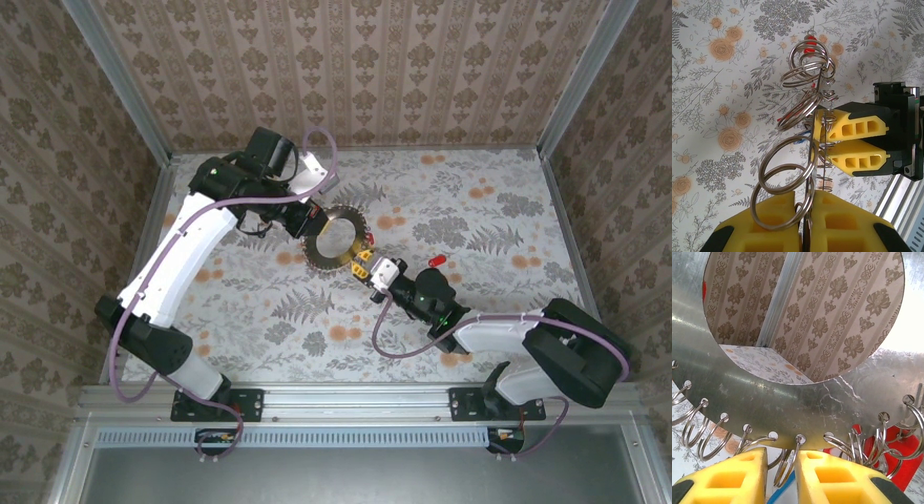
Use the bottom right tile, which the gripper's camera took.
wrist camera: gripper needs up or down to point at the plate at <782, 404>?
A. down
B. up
B
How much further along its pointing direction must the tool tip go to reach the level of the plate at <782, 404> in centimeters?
0.8 cm
